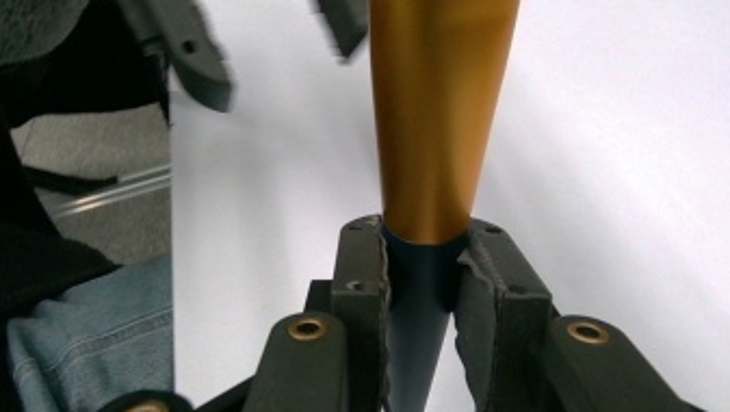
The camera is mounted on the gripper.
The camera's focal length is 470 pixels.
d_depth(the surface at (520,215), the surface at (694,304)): 4.3 centimeters
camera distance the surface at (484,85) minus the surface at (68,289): -29.4 centimeters
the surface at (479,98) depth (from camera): 6.9 centimeters
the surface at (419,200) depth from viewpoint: 8.1 centimeters
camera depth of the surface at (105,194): 112.2 centimeters
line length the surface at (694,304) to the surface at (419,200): 17.4 centimeters
